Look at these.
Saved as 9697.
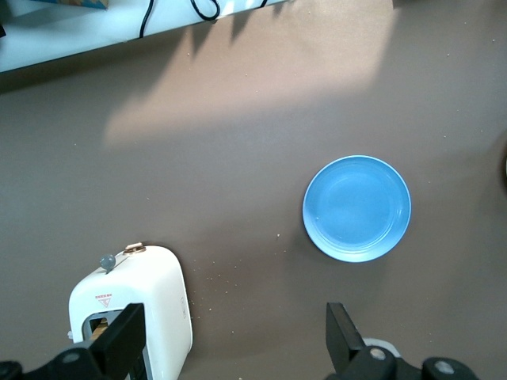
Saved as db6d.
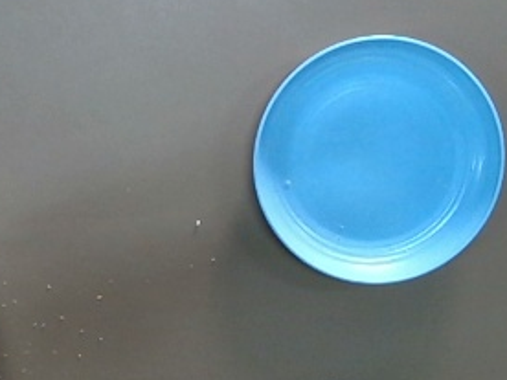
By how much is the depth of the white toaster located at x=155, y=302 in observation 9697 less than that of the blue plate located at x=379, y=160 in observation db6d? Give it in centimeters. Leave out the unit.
13.3
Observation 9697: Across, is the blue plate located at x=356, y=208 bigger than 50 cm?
No
